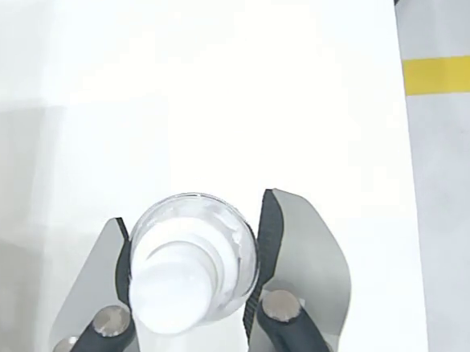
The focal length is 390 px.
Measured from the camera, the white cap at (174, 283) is 9 cm away.
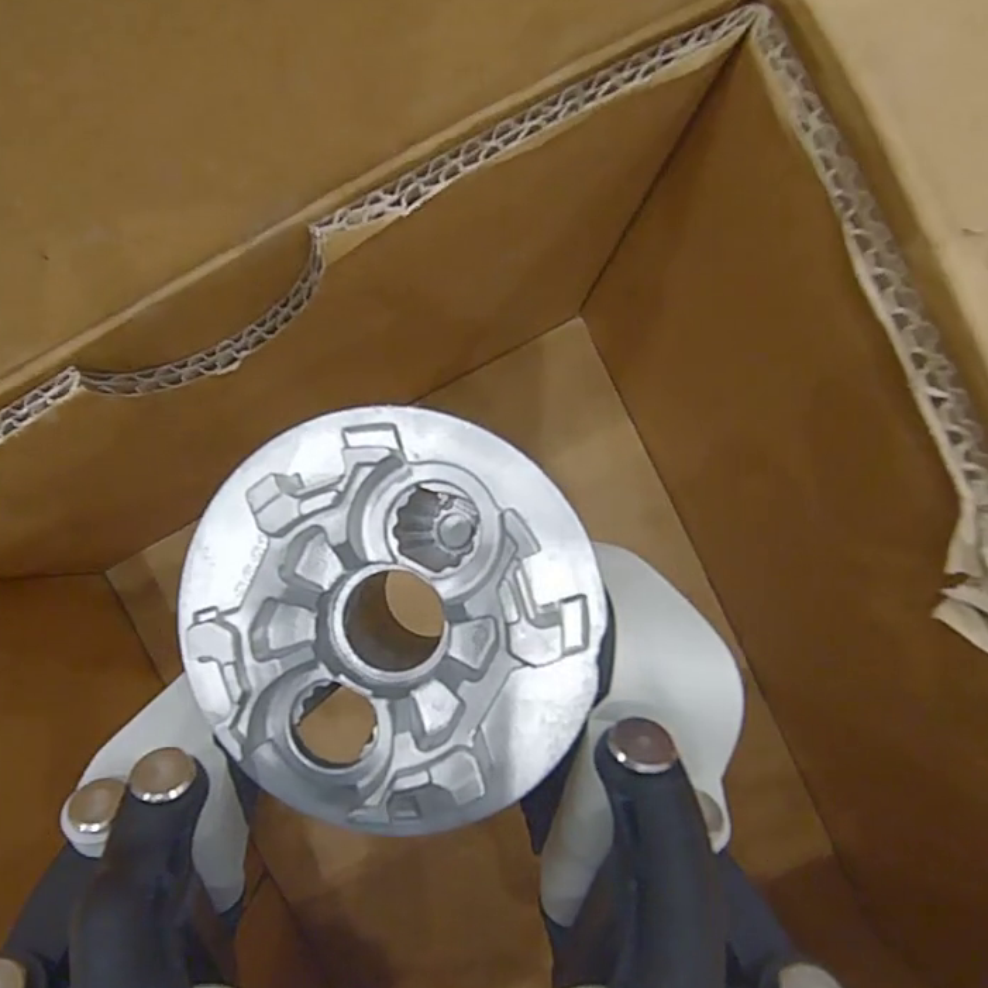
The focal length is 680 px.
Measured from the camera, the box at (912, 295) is 12 cm away.
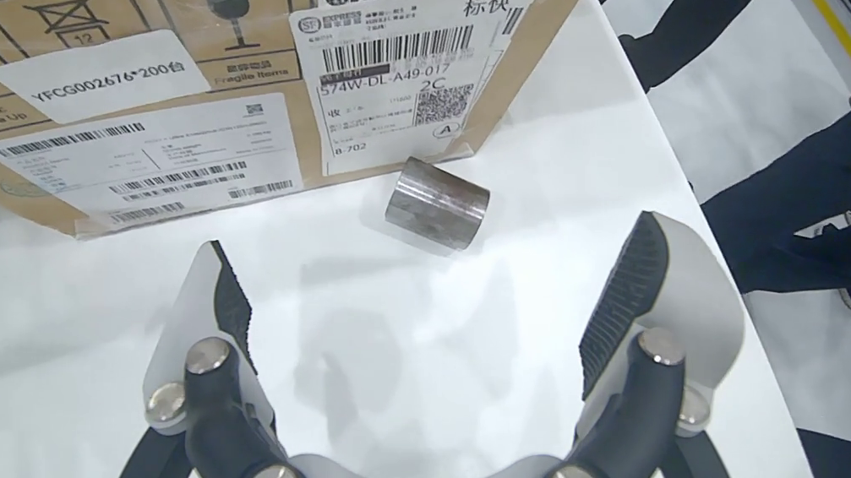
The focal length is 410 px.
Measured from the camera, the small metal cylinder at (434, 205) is 21 cm away.
